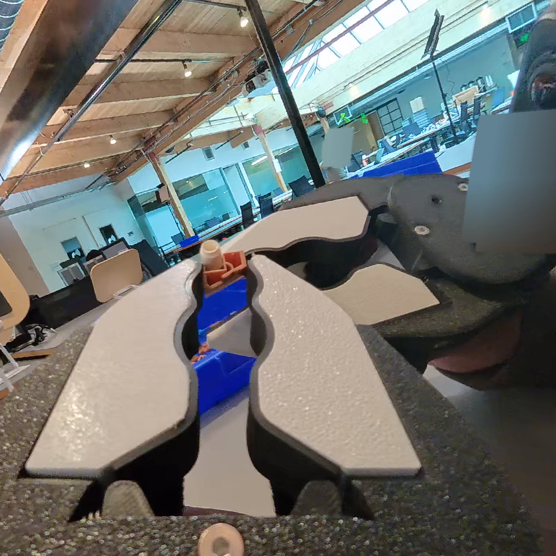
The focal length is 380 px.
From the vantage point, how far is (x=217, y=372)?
0.356 meters

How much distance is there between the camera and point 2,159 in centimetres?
397.6

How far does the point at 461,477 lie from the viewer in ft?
0.216

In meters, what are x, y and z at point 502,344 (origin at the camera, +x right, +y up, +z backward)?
(0.115, -0.036, -0.218)

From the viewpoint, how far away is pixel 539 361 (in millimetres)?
229

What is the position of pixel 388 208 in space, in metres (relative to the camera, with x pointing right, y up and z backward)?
(0.051, 0.033, -0.194)

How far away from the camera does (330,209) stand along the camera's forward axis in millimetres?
190

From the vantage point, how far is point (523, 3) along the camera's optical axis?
214.41 inches

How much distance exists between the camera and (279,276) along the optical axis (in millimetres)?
115

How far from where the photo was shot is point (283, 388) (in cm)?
7.8

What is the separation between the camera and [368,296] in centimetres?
15.9
